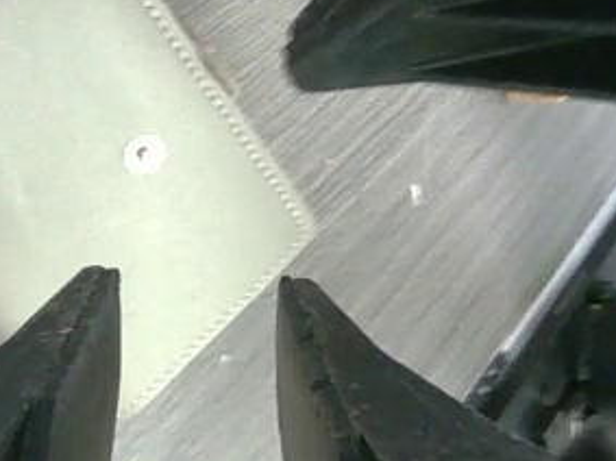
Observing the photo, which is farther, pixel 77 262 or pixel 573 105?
pixel 573 105

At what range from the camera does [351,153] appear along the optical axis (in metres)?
0.327

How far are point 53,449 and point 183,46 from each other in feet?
0.454

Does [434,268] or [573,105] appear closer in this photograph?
[434,268]

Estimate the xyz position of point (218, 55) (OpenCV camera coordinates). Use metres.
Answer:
(-0.027, -0.051, 0.271)

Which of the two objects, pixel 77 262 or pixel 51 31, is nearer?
pixel 51 31

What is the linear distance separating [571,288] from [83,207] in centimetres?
30.9

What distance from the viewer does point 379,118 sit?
1.113ft

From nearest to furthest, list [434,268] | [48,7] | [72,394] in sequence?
1. [72,394]
2. [48,7]
3. [434,268]

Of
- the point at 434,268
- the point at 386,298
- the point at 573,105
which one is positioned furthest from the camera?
the point at 573,105

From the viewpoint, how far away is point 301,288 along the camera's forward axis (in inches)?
5.43

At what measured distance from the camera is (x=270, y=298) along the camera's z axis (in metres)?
0.300

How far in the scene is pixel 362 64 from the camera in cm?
20.1

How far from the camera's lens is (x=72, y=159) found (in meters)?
0.201

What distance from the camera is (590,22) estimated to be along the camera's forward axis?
17.8 centimetres

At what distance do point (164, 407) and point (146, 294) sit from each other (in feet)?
0.189

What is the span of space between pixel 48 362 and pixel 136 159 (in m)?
0.112

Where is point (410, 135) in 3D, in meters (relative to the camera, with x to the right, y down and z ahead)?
(0.037, -0.036, 0.355)

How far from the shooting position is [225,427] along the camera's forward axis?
0.291 m

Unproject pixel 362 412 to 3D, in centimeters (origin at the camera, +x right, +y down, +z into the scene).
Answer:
(0.5, 1.7, 9.0)

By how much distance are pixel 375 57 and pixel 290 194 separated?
0.050 metres

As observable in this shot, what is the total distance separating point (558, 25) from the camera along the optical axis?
18.0 cm

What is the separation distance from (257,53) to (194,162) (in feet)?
0.261
